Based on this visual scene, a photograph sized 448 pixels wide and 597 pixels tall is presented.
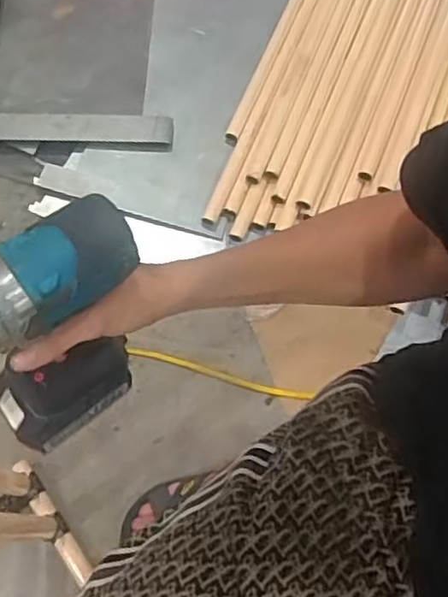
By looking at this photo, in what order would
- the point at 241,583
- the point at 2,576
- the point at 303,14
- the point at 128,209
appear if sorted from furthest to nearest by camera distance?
the point at 303,14
the point at 128,209
the point at 2,576
the point at 241,583

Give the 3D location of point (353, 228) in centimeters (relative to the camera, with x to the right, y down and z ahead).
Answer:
(9.5, -5.5, 47.6)

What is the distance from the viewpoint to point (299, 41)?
48.65 inches

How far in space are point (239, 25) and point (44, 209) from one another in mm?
573

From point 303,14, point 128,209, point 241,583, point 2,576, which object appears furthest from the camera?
point 303,14

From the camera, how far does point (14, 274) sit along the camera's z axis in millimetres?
381

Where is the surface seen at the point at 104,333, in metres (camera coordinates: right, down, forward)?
(-0.087, 0.023, 0.452)

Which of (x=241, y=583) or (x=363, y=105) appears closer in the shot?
(x=241, y=583)

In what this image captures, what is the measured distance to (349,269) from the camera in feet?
1.578

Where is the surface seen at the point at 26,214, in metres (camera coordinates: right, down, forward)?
(-0.365, -0.156, 1.103)

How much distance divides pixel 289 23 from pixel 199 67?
21.2 centimetres

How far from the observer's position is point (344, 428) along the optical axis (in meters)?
0.504

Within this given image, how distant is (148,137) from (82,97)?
0.157 meters

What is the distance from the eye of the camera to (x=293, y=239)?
483mm

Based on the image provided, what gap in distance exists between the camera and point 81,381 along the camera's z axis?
1.725 feet

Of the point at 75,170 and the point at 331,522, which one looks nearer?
the point at 331,522

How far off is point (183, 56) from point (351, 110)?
35.2 centimetres

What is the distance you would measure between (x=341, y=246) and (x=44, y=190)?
2.478ft

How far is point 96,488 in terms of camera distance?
974 mm

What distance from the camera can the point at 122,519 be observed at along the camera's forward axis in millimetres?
957

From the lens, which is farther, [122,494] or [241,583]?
[122,494]

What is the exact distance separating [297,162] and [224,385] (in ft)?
1.358

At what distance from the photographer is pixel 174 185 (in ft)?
3.726
